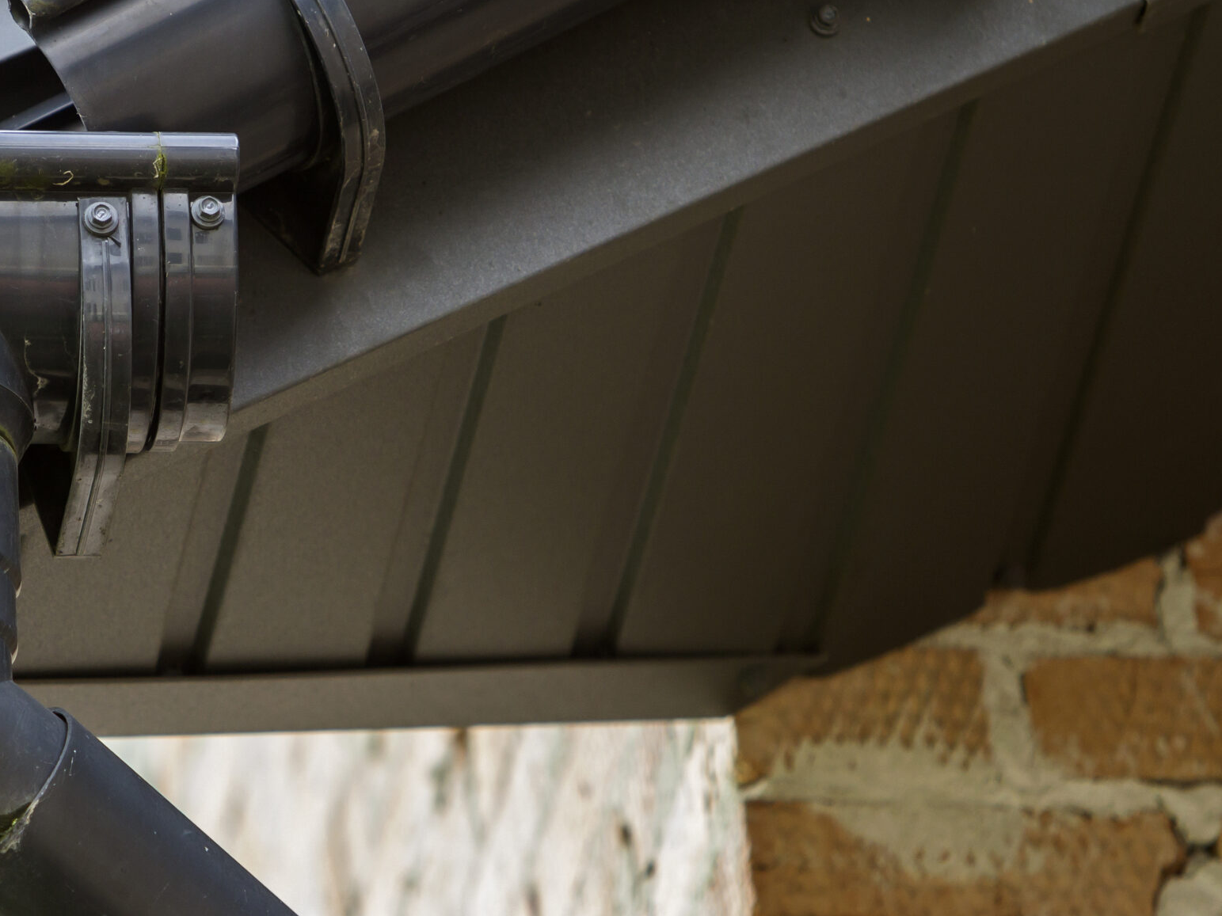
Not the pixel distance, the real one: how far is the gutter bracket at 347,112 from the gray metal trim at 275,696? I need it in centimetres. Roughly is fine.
39 cm

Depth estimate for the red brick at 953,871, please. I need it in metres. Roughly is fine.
1.84 m

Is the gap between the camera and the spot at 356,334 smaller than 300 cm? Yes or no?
Yes

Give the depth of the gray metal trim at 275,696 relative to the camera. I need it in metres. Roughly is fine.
1.76 m

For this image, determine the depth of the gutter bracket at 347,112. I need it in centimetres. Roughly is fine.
146 cm

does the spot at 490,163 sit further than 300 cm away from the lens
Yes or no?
No

